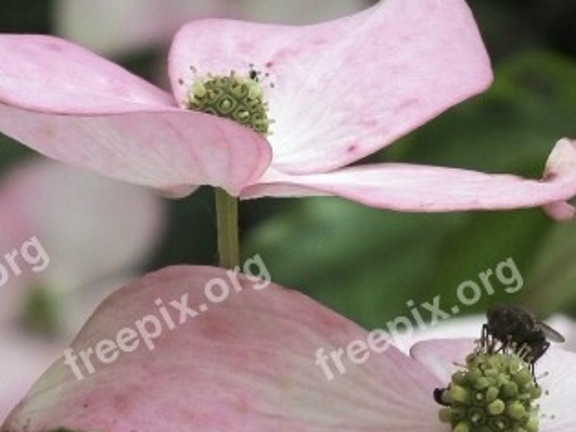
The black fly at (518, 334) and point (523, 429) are 1 centimetre apart.
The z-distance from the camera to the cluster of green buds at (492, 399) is 30 centimetres.
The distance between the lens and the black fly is 30 centimetres.
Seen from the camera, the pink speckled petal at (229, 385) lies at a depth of 28 centimetres.
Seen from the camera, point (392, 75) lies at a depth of 32 centimetres.
